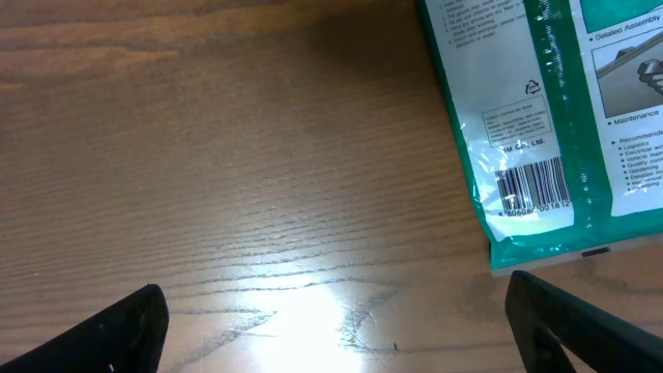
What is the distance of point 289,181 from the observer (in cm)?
22.0

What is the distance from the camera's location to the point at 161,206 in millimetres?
223

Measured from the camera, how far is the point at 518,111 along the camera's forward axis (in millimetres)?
195

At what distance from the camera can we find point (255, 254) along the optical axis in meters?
0.227

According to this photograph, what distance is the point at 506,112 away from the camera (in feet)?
0.645

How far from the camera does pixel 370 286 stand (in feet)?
0.754

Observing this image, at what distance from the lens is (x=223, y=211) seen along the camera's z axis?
223 mm

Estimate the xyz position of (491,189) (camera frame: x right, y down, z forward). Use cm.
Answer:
(10.2, 0.3, 20.9)

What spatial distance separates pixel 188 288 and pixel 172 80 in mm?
139

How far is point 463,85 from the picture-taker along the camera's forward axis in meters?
0.199

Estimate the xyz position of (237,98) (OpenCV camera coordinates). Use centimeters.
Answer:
(-5.7, -5.4, 21.3)

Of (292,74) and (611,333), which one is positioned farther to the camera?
(292,74)

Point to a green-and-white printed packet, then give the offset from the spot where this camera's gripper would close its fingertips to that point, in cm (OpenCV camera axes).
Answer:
[539, 104], offset (12.1, -8.1, 9.7)

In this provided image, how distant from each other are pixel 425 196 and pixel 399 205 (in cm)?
1.8

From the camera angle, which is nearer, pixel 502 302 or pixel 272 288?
pixel 502 302

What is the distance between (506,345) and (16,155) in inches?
14.03

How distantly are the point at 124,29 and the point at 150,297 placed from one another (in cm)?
19.2
